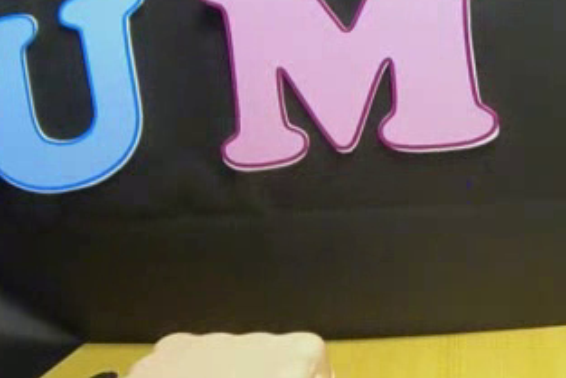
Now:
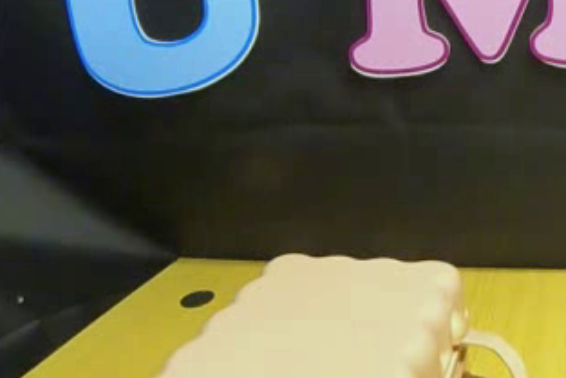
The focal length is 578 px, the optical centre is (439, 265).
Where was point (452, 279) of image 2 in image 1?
[317, 347]
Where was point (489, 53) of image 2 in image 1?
[343, 143]
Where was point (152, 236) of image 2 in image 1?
[58, 323]
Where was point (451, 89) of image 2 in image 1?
[311, 178]
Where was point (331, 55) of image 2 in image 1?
[206, 151]
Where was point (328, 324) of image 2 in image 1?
out of view
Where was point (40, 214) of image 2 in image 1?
out of view
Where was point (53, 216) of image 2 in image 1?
out of view
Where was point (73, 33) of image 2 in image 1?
out of view
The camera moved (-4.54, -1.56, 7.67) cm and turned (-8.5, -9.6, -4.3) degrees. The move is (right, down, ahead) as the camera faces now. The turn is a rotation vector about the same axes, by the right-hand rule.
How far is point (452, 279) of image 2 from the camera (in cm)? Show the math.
Same point in image 1: (317, 347)
Lens distortion: too large to triangulate
Depth by eye ~ 54.1 cm
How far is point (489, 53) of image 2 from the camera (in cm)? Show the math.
Same point in image 1: (343, 143)
Lens distortion: too large to triangulate
Depth by eye ~ 62.0 cm
